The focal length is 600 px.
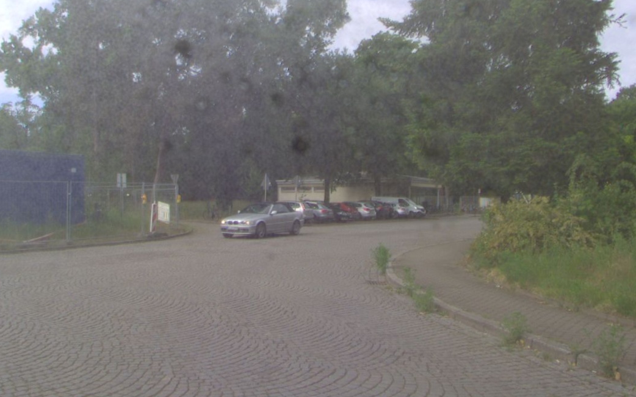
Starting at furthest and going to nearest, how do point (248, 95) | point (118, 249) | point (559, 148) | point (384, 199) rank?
point (384, 199) → point (248, 95) → point (118, 249) → point (559, 148)

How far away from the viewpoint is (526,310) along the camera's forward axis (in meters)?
9.02

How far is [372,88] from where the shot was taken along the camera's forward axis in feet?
179

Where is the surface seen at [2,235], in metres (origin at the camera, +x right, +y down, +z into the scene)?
(-10.15, 1.13, 18.32)

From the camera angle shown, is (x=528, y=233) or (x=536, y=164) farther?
(x=536, y=164)

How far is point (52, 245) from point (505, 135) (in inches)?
534

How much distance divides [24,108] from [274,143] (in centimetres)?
3955

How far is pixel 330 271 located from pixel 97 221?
1292 cm

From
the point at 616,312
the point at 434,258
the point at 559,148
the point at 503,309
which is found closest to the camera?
the point at 616,312

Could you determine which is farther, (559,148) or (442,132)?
(442,132)

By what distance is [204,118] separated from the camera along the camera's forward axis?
44.3m

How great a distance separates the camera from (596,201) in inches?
530

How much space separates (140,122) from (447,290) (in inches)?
1195

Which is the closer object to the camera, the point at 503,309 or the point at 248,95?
the point at 503,309

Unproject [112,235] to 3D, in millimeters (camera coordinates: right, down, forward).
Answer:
(-7213, 1252, 20361)

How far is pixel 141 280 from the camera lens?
1090 cm

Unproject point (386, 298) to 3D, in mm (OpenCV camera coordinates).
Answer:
(1134, 1634, 10357)

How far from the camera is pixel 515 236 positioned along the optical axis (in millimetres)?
12912

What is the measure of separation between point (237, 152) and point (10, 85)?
149ft

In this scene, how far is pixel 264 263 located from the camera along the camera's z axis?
14602mm

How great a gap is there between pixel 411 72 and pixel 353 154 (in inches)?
1379

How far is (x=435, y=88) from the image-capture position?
18529 millimetres

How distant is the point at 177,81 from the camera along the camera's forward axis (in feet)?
134
